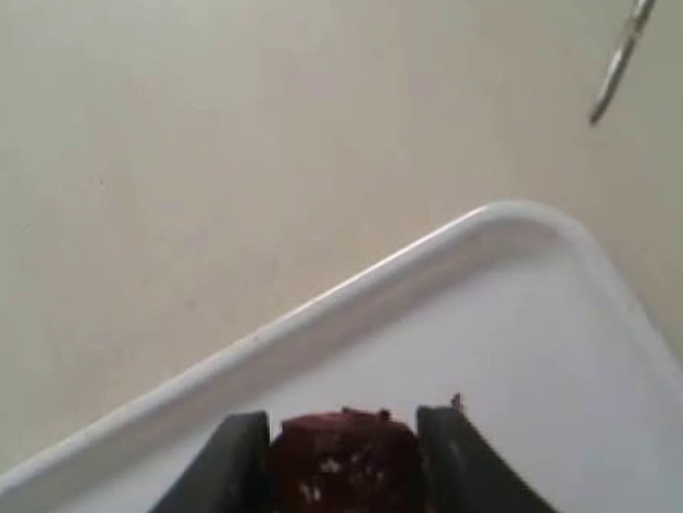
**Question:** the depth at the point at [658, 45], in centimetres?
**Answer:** 27.6

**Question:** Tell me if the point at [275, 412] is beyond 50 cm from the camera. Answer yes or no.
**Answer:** No

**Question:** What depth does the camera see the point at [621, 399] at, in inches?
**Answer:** 9.9

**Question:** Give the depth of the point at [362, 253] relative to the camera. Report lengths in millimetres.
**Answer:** 279

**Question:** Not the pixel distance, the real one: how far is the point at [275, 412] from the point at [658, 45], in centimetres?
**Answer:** 18.8

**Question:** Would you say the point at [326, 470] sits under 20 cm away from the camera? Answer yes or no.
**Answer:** Yes

